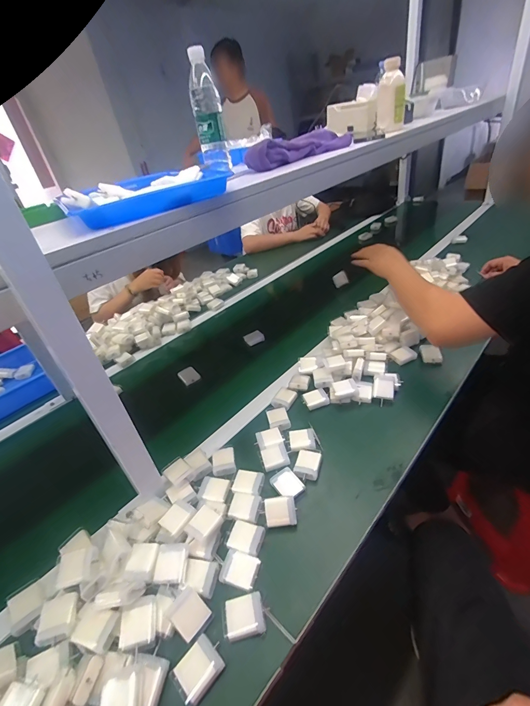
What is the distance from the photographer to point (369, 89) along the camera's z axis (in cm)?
124.9

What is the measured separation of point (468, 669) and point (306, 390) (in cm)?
50.9

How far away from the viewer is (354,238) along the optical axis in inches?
60.64

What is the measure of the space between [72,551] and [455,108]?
184.5cm

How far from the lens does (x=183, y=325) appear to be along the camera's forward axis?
1065 millimetres

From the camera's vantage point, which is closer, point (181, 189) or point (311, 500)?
point (181, 189)

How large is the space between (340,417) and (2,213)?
0.606 metres

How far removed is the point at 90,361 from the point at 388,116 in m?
1.038

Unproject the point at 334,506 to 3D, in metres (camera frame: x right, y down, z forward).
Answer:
(0.113, 0.249, 0.537)

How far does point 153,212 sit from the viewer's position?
474 millimetres

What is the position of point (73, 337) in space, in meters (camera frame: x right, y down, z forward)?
(-0.222, -0.018, 0.382)

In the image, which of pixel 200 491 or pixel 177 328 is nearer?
pixel 200 491

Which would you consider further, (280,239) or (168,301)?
(280,239)

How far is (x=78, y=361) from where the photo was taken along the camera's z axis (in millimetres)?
402

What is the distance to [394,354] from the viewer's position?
79.5 centimetres

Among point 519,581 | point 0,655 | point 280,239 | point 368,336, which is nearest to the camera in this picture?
point 0,655

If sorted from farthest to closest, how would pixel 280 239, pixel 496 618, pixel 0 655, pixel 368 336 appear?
pixel 280 239 > pixel 368 336 > pixel 496 618 > pixel 0 655

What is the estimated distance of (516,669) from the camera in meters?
0.486

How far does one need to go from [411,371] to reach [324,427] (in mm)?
258

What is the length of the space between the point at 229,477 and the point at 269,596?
0.634 feet

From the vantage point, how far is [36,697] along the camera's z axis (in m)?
0.380

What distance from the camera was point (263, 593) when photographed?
0.450m

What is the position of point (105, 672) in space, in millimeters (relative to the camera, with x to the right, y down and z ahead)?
(-186, 373, 385)
